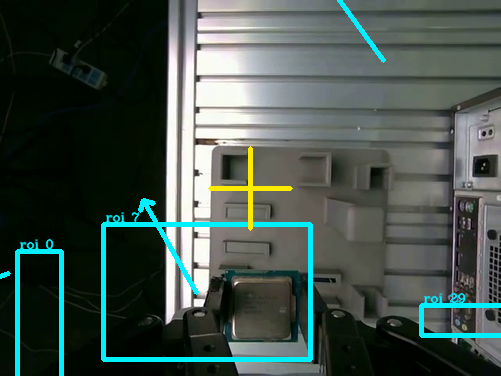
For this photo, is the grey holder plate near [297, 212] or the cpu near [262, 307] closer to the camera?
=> cpu
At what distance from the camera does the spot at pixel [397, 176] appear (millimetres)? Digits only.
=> 382
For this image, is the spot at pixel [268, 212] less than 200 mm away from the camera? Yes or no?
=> no
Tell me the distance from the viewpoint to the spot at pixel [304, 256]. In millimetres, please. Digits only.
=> 385
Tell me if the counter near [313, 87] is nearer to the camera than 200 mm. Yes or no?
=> no
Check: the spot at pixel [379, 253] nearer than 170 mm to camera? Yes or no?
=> no
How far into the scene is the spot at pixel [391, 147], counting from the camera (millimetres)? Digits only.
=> 381
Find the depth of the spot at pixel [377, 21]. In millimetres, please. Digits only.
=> 375
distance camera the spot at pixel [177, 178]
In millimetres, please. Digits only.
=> 399
